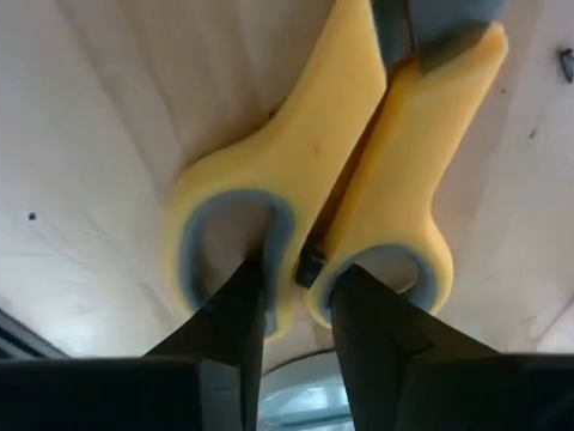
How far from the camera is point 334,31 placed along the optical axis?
64 millimetres

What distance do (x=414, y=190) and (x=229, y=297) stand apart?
44 mm

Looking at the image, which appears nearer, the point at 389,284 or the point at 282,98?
the point at 282,98

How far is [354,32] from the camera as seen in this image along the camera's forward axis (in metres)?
0.063

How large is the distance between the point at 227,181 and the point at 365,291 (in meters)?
0.038

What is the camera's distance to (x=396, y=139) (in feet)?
0.245

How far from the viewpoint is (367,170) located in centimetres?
8.0

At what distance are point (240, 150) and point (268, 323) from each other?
0.048m

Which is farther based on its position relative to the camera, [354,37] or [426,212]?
[426,212]

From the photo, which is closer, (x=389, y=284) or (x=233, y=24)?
(x=233, y=24)

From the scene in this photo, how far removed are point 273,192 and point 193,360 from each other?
46 millimetres

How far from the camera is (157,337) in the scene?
0.423 ft

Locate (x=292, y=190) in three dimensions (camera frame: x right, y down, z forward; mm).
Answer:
(1, -5, 78)

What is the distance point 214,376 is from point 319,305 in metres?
0.062

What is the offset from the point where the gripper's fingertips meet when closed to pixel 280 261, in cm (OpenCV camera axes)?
(-0.7, -0.8, -2.1)

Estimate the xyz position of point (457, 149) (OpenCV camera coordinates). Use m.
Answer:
(0.037, -0.014, 0.086)

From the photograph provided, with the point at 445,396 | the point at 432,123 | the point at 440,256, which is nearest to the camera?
the point at 445,396

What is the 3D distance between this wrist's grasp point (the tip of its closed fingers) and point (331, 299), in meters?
0.012

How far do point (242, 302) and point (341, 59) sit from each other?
48 millimetres

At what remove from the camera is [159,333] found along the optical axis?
128 millimetres

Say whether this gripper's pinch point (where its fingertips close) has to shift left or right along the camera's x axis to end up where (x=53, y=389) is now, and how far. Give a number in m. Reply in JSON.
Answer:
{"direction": "left", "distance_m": 0.026}

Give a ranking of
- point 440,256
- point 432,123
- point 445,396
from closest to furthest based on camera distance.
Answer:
1. point 445,396
2. point 432,123
3. point 440,256

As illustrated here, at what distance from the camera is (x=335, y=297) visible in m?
0.098

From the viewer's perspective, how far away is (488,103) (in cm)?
7.7

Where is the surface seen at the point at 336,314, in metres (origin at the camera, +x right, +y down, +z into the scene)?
(0.012, 0.025, 0.098)

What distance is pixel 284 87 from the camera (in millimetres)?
72
